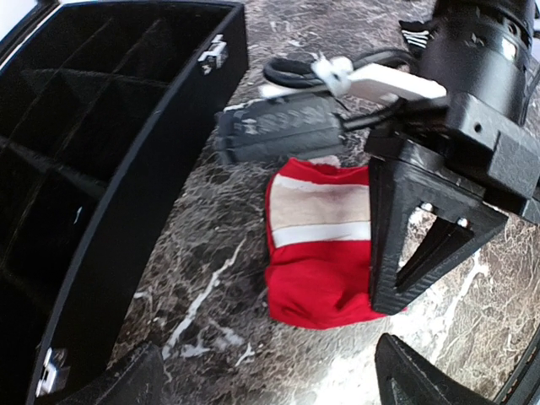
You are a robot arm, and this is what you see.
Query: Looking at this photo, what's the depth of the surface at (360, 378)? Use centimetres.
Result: 16.5 centimetres
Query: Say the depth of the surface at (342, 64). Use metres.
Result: 0.093 metres
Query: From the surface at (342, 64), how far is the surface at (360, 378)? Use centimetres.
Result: 18.8 centimetres
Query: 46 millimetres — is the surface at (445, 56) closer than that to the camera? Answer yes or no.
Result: no
